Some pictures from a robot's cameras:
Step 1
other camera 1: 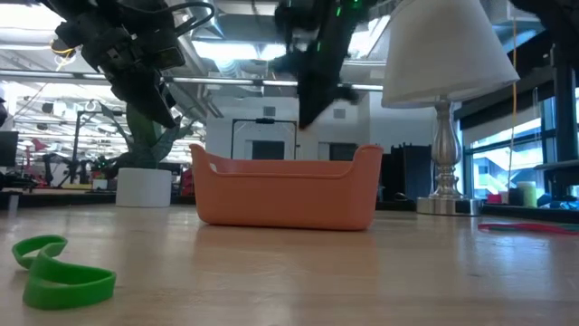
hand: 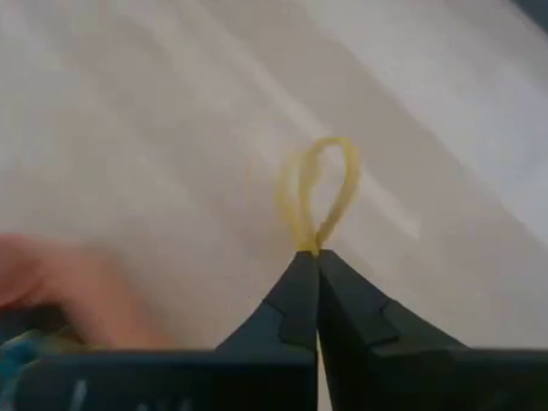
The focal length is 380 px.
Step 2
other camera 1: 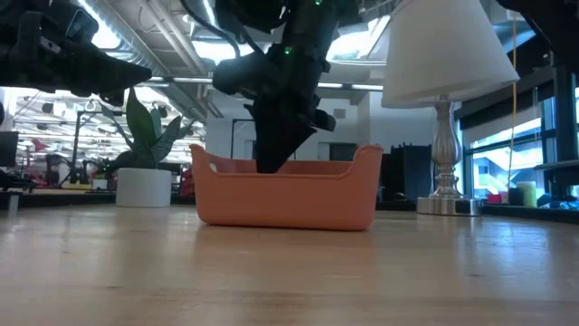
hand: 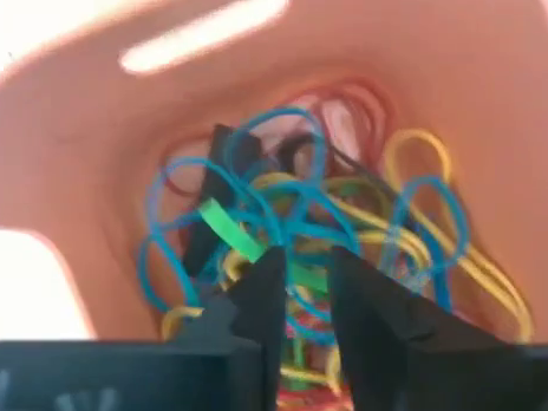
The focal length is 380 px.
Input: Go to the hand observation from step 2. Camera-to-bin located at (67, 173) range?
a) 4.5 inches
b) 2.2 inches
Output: a
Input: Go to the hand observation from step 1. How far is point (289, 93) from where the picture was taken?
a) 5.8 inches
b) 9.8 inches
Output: b
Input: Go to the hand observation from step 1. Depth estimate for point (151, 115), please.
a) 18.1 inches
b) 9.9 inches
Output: b
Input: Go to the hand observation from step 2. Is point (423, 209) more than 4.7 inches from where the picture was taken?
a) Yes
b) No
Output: a
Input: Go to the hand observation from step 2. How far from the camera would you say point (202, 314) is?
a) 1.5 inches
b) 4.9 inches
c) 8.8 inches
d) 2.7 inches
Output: d
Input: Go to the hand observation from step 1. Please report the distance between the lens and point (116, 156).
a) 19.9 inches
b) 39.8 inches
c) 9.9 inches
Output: c
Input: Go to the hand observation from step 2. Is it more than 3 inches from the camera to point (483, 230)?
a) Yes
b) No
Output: a
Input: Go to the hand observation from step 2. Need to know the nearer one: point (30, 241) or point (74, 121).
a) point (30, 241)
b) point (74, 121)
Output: b
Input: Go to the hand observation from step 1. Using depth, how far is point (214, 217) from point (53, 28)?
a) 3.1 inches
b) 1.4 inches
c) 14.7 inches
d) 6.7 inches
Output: d
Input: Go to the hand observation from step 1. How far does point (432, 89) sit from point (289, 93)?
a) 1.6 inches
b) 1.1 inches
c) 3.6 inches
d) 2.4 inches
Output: c
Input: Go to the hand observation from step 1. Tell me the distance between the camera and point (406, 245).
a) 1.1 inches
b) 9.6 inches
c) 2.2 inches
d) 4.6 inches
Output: b
